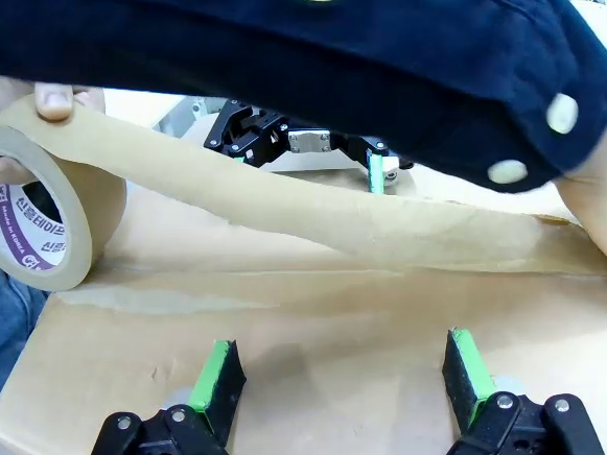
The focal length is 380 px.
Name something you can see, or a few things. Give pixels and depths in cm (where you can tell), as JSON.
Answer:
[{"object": "cardboard lid", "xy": [324, 320], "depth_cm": 18.2}, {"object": "tape roll", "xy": [37, 226]}]

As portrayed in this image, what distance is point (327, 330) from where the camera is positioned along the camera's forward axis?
177 millimetres

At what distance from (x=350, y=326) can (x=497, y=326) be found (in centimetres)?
7.3

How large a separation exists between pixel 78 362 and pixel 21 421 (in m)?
0.051

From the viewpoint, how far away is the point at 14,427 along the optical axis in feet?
0.458

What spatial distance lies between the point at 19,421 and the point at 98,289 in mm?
101

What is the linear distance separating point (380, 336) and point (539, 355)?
7.7 cm

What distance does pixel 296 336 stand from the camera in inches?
6.92

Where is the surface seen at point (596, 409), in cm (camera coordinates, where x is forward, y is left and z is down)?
(11.5, -12.6, 7.9)

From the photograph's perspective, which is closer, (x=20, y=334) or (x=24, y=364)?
(x=24, y=364)

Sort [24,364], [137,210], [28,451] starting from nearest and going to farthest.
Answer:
[28,451] < [24,364] < [137,210]

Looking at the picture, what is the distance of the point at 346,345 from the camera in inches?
6.62

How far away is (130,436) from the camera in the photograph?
0.271ft

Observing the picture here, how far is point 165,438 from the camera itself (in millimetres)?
87

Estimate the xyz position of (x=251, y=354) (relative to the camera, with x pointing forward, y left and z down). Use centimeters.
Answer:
(17.0, 2.5, 6.0)

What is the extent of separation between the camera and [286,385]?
0.510 ft

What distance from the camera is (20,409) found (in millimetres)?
149
